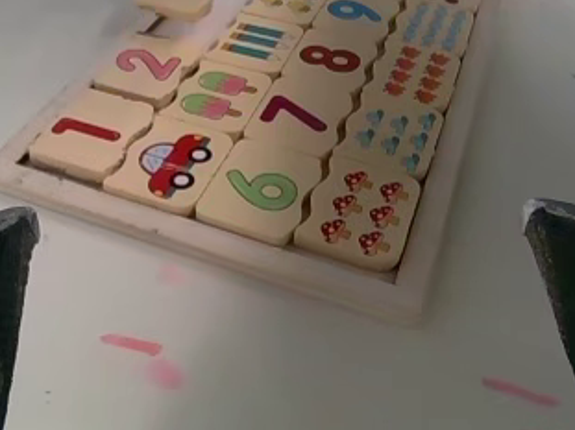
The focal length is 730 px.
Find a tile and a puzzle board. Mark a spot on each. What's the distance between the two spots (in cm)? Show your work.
Tile: at (261, 185), depth ≈ 20.7 cm
Puzzle board: at (261, 126), depth ≈ 22.8 cm
Difference in the image plane ≈ 1.8 cm
Depth difference = 22.8 - 20.7 = 2.1 cm
Straight-line distance = √(difference in the image plane² + depth difference²) = √(1.8² + 2.1²) = 2.8 cm
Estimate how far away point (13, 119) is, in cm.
23.6
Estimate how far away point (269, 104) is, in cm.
23.7
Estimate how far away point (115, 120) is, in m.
0.228
